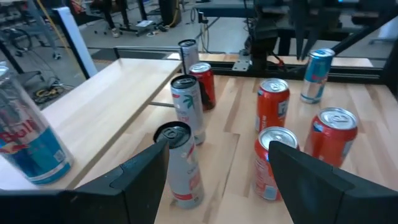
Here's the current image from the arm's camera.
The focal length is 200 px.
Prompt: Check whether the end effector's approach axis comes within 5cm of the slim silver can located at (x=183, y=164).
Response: no

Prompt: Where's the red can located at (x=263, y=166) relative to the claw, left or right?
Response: right

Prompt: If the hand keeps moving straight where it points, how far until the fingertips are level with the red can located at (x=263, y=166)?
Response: 15.8cm

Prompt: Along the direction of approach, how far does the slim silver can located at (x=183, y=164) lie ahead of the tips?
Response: 14.3cm

